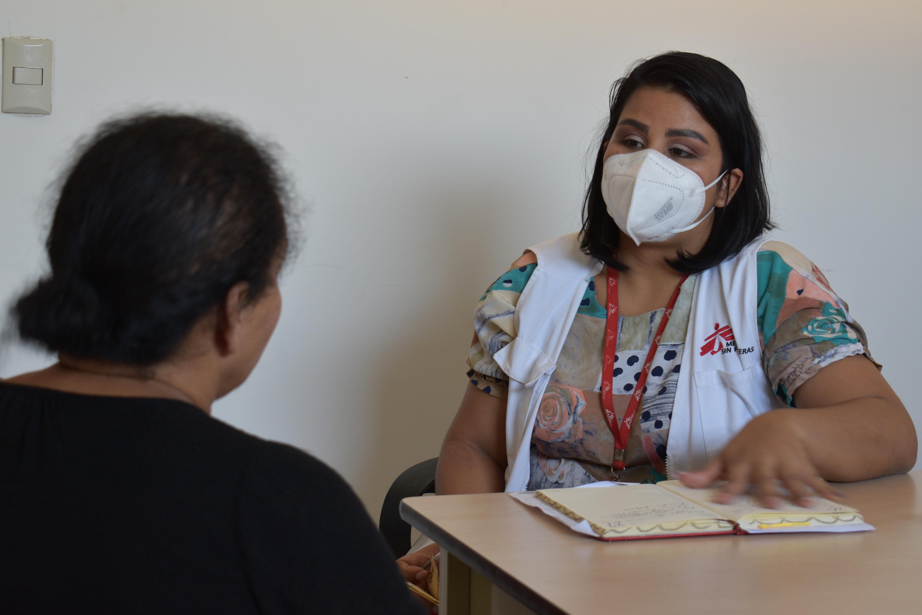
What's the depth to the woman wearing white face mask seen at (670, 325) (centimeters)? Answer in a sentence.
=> The depth of the woman wearing white face mask seen at (670, 325) is 154.7 cm.
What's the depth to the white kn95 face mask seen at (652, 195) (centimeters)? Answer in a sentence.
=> The depth of the white kn95 face mask seen at (652, 195) is 153.3 cm.
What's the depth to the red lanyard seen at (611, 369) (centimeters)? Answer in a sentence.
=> The depth of the red lanyard seen at (611, 369) is 153.9 cm.
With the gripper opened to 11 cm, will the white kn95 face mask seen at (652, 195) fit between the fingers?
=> no
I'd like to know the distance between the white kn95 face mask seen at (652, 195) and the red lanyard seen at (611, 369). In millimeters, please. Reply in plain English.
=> Straight-line distance, the white kn95 face mask seen at (652, 195) to the red lanyard seen at (611, 369): 234 mm.
